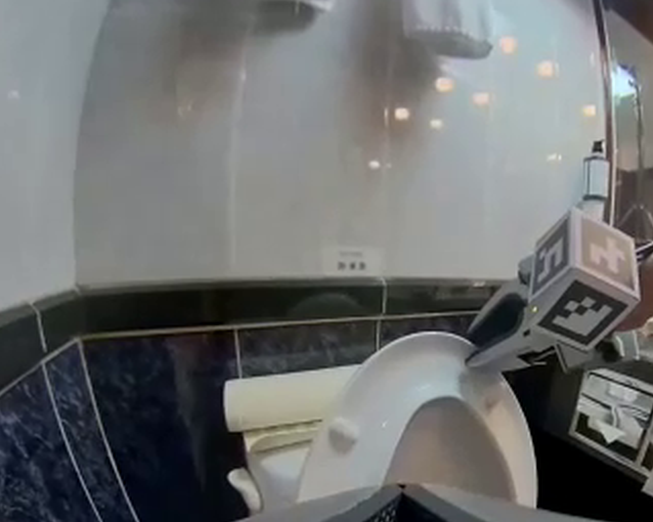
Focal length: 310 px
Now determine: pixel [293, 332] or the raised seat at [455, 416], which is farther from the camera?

Pixel [293, 332].

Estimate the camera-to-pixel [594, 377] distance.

406 millimeters.

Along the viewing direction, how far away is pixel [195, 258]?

438 millimeters.

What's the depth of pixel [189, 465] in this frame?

436 millimeters.

